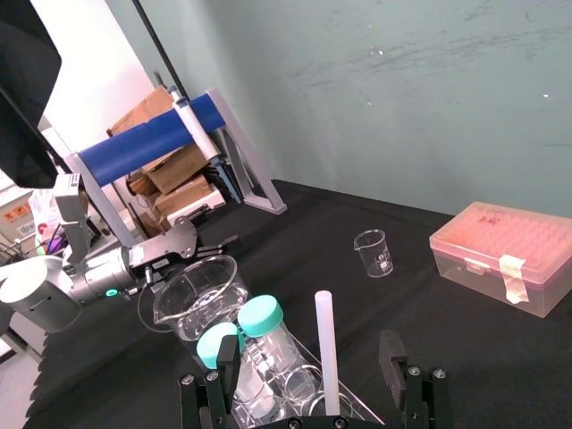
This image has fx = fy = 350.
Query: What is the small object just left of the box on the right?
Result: It is a small, clear beaker.
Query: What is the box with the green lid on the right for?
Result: Its lid is pink, not green; it looks like a pipette tip box.
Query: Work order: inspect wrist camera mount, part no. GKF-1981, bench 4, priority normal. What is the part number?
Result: GKF-1981
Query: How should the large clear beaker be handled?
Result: Grip it gently and keep it level, since it may be glass and could break.
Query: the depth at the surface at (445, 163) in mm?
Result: 812 mm
